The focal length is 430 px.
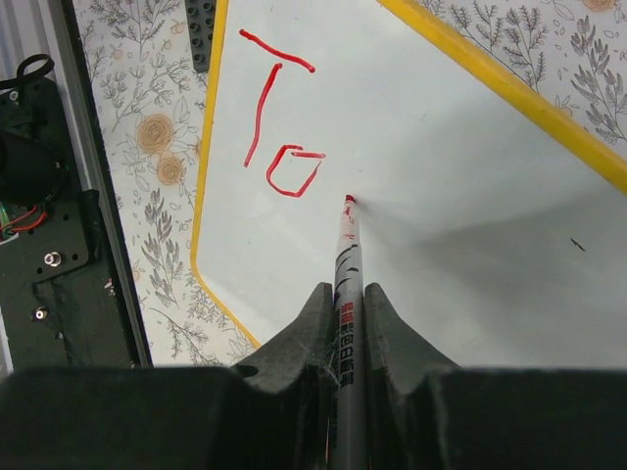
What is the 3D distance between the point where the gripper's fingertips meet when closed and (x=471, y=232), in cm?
5.2

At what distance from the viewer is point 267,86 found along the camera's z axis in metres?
0.196

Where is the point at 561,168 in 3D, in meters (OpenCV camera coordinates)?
(0.075, -0.020, 0.122)

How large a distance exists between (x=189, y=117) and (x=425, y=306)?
31.6 cm

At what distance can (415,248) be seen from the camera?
0.583 ft

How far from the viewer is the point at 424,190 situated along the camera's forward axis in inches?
6.38

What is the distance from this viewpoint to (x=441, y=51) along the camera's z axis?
0.132 metres

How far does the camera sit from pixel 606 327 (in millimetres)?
131

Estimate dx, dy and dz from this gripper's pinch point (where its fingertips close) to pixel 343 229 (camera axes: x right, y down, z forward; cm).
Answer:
(-0.1, -2.2, 2.0)

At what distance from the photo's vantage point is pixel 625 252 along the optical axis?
0.390 feet

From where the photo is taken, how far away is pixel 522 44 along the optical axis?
1.123 ft

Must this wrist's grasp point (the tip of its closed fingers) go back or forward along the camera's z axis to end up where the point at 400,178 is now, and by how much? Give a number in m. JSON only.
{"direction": "forward", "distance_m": 0.020}

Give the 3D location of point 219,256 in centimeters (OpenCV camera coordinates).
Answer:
(-6.6, 1.5, 31.2)

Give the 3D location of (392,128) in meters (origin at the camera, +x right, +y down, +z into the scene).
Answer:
(0.030, -0.040, 0.160)

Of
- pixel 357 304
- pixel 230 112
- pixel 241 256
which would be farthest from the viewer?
pixel 241 256

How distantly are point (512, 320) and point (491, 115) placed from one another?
0.079m

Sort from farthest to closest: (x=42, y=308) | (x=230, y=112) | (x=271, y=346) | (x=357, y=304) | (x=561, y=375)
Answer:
(x=42, y=308), (x=230, y=112), (x=357, y=304), (x=271, y=346), (x=561, y=375)

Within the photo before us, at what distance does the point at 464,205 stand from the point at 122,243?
14.22 inches

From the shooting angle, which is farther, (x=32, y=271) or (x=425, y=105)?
(x=32, y=271)

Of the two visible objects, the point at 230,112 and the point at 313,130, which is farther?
the point at 230,112

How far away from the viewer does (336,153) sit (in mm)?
187

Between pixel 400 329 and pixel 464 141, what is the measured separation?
7.7 cm

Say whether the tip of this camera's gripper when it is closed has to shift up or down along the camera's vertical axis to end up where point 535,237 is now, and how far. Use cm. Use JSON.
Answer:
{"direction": "up", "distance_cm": 1.9}

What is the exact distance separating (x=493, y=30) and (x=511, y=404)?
396mm

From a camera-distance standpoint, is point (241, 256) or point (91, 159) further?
point (91, 159)

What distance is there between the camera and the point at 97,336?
1.347ft

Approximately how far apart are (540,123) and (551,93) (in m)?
0.261
